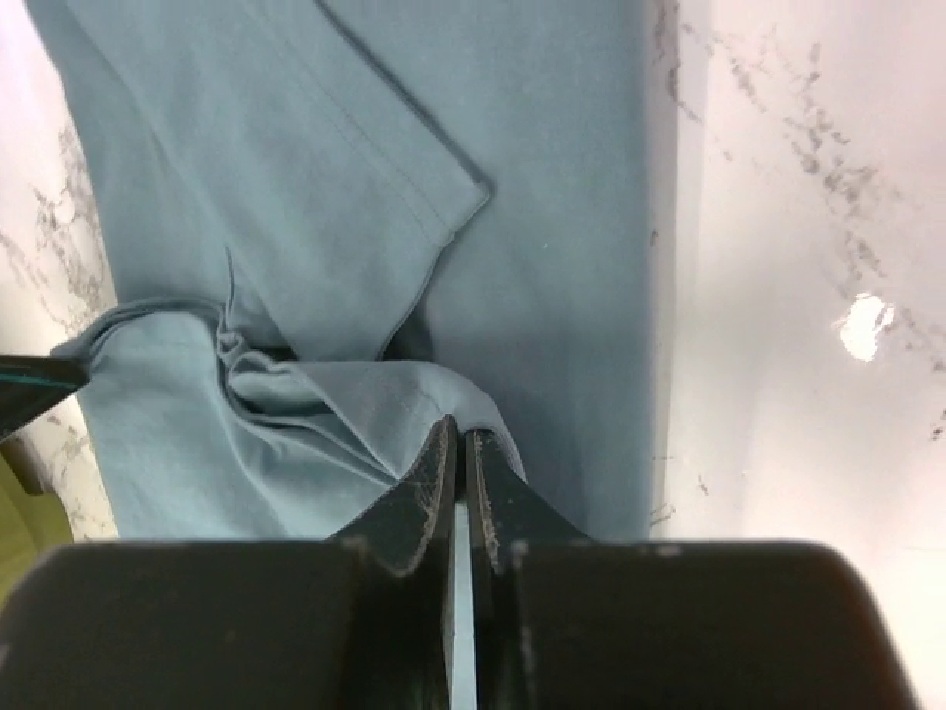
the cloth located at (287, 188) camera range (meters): 0.200
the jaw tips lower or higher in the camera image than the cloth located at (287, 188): lower
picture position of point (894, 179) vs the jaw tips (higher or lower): higher
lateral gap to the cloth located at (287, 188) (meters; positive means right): -0.061
